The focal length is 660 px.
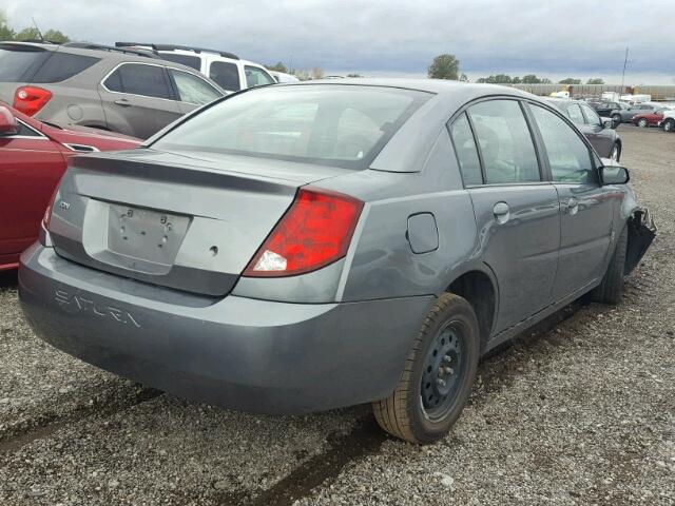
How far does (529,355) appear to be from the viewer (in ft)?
12.8

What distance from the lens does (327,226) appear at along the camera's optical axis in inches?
85.9

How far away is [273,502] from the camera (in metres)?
2.38

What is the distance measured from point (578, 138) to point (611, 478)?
2280mm

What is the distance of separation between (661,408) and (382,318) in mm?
1846

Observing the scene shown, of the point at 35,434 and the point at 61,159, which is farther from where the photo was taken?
the point at 61,159

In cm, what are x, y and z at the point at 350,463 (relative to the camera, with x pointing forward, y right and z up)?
(265, 5, -85)

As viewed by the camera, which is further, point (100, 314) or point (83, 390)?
point (83, 390)

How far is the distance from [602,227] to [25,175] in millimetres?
3761

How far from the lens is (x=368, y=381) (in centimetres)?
235

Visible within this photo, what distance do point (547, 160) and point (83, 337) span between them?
2.55 metres

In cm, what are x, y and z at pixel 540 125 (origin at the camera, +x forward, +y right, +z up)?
(370, 114, 72)

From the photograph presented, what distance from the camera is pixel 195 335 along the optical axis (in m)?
2.14

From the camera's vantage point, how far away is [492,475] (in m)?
2.62

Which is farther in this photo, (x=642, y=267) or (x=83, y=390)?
(x=642, y=267)

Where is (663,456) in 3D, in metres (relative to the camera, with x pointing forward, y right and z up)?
(2.82, 1.40, -0.88)

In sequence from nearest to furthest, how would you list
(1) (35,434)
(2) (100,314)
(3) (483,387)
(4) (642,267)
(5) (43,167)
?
(2) (100,314) → (1) (35,434) → (3) (483,387) → (5) (43,167) → (4) (642,267)

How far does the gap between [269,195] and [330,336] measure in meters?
0.51

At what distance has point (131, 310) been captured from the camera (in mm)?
2252

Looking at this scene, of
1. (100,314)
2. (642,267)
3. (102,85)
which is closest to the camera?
(100,314)

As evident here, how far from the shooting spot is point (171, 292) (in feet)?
7.43

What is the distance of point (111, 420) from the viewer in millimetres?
2879

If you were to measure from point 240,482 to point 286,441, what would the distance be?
0.35 meters
